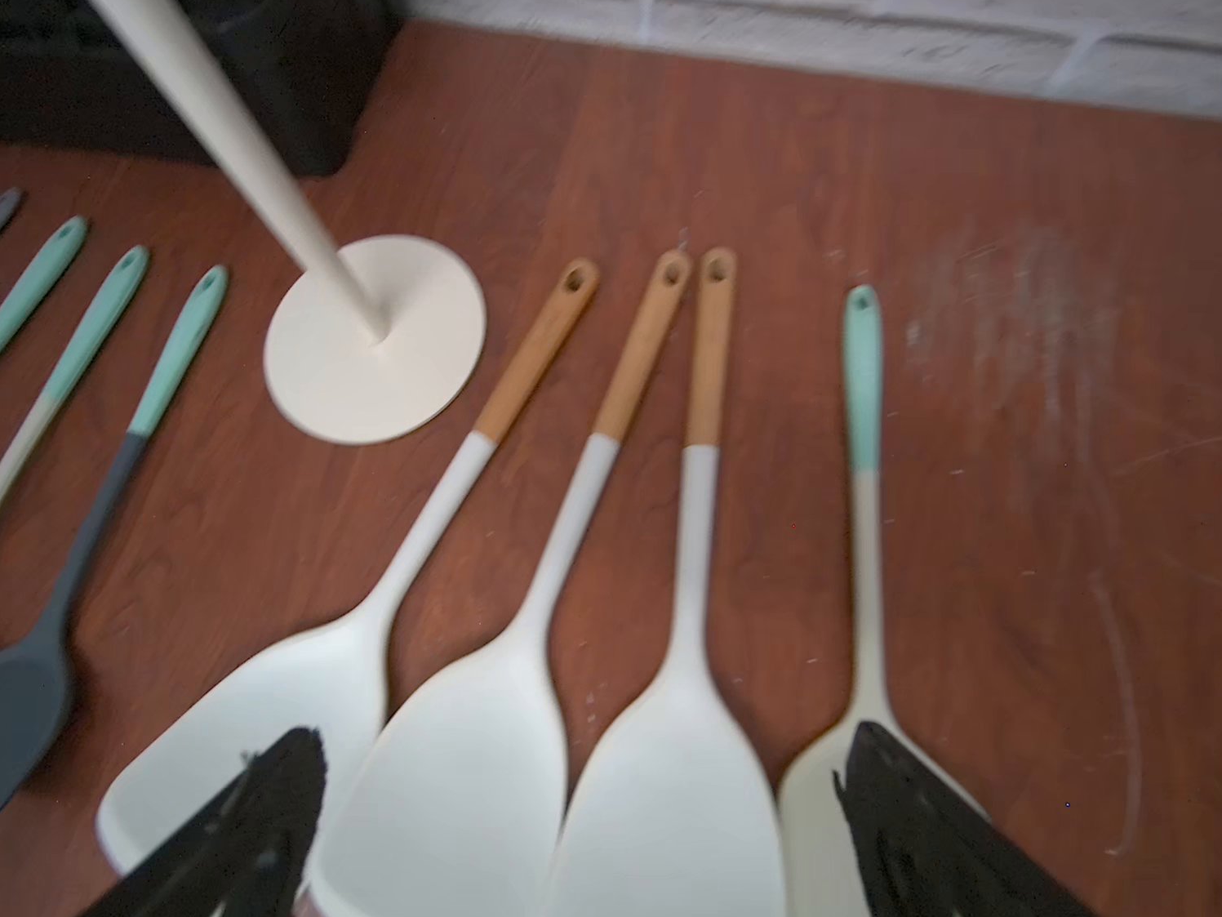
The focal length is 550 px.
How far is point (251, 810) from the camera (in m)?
0.077
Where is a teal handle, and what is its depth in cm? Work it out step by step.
Location: (207, 293)
Opposite edges: (138, 433), (221, 267)
Span in pixels = √((221 - 138)² + (433 - 267)²) = 186 px
Actual span ≈ 11.1 cm
Distance from the camera = focal length · actual span / span in pixels = 550 · 11.1 / 186 = 32.8 cm
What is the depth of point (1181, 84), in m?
0.371
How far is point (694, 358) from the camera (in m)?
0.322
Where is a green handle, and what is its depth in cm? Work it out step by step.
Location: (126, 276)
Opposite edges: (52, 398), (143, 246)
Span in pixels = √((143 - 52)² + (398 - 246)²) = 177 px
Actual span ≈ 10.7 cm
Distance from the camera = focal length · actual span / span in pixels = 550 · 10.7 / 177 = 33.2 cm
